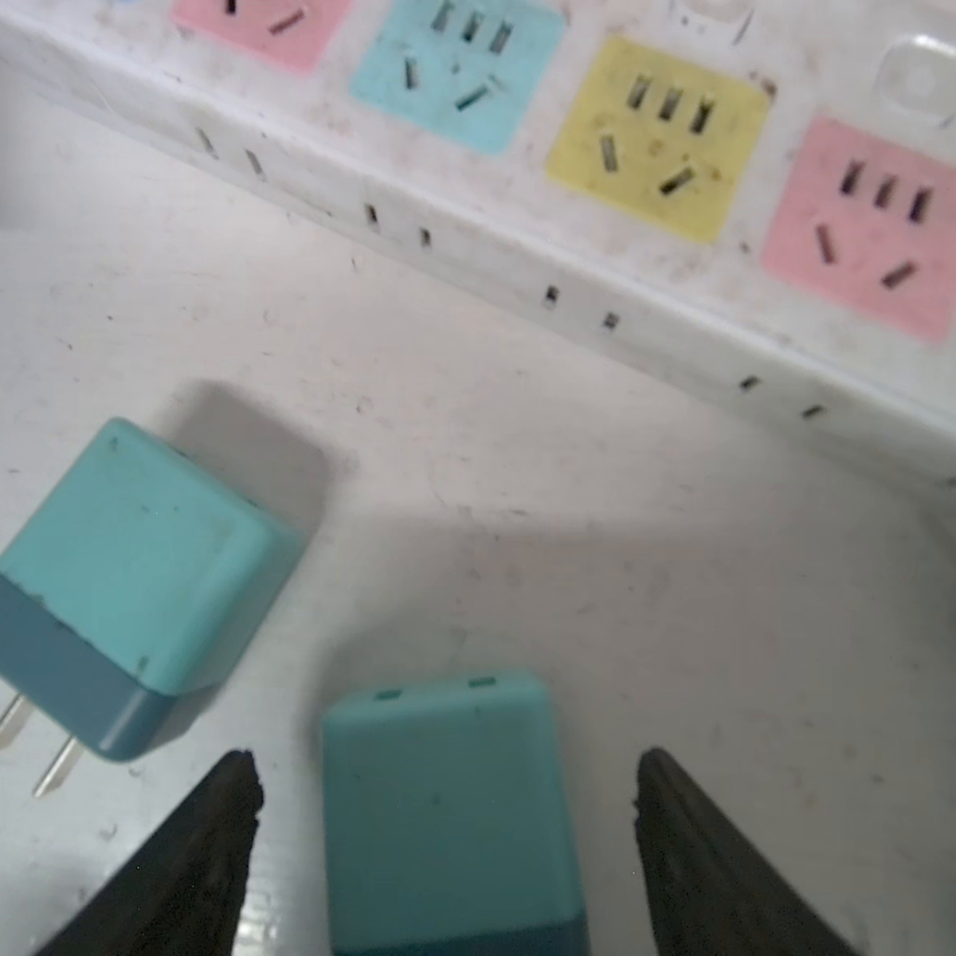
Q: Measuring each object's horizontal distance from the right edge of the image, which is closer, the teal plug or the power strip?
A: The power strip.
Q: If the power strip gets towed away from the middle of the image, which side goes last, left or right?
A: Left.
